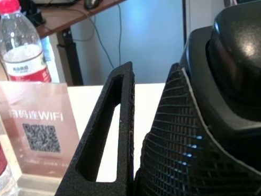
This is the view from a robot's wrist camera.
the point at (x=181, y=135) depth estimate (centimeters) = 7
the point at (x=228, y=97) depth estimate (centimeters) = 6
the point at (x=110, y=15) depth estimate (centimeters) = 178
the point at (x=55, y=3) depth estimate (centimeters) = 127
the point at (x=35, y=191) depth estimate (centimeters) = 46
the point at (x=143, y=51) depth estimate (centimeters) = 189
